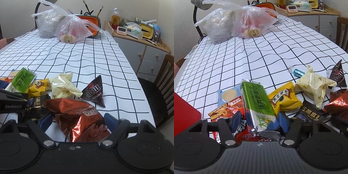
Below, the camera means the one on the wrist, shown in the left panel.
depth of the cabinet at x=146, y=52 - 68.1cm
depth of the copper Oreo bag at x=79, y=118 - 11.2cm
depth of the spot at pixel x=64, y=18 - 43.2cm
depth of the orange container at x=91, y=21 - 48.5cm
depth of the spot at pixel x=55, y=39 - 51.2cm
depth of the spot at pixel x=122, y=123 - 8.5cm
